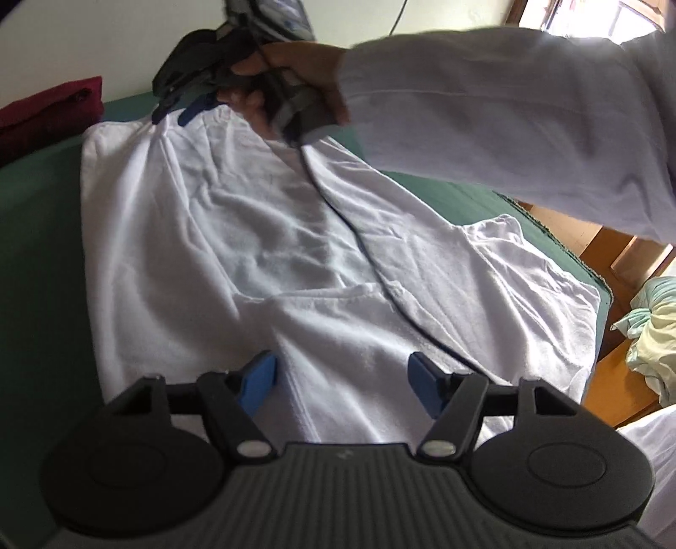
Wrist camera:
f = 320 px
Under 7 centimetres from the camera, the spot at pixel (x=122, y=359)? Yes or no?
No

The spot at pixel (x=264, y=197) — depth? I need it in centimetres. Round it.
Approx. 28 centimetres

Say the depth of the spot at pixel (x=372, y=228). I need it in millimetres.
Approx. 280 millimetres

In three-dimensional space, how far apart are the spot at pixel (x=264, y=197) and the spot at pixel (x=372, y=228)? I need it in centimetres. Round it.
Approx. 10 centimetres

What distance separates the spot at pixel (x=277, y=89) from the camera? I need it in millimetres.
Approx. 193 millimetres

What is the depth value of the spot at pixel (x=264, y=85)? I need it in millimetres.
Approx. 200 millimetres

